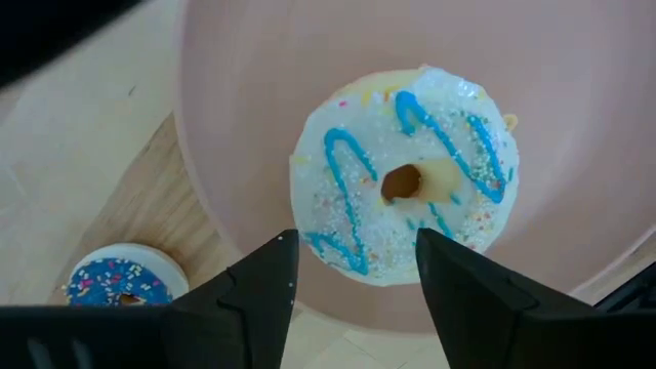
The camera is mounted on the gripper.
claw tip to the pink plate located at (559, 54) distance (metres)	0.108
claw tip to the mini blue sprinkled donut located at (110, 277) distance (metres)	0.110
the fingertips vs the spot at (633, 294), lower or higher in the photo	higher
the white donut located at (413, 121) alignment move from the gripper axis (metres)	0.015 to the right; 0.040 up
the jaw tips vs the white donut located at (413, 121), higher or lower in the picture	lower
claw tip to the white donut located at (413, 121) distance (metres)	0.043
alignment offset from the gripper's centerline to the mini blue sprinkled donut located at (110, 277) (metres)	0.104 to the left; 0.028 down
